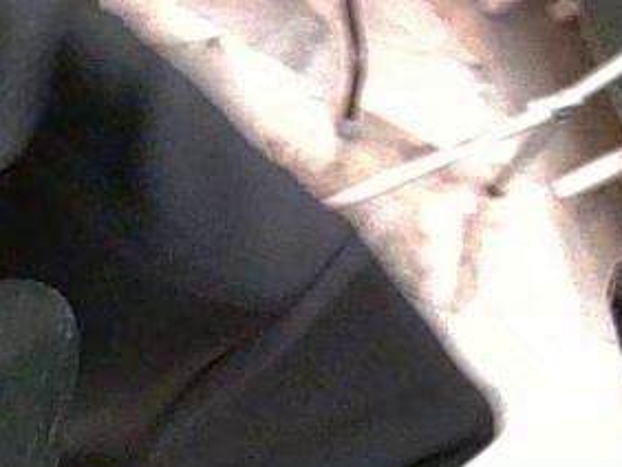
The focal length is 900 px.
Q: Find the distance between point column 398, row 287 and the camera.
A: about 7.0 in
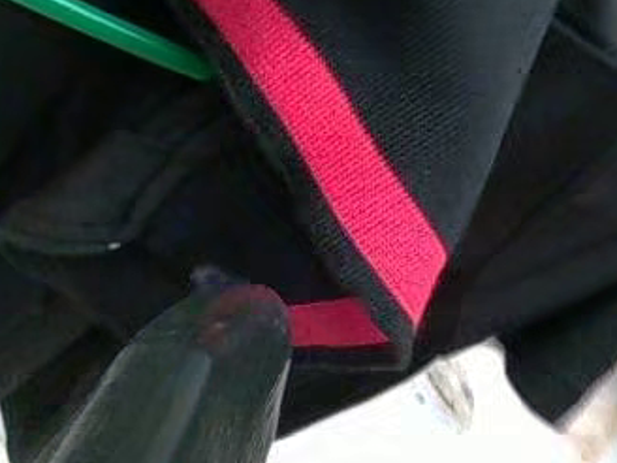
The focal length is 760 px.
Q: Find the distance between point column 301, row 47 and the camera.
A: about 4.3 in
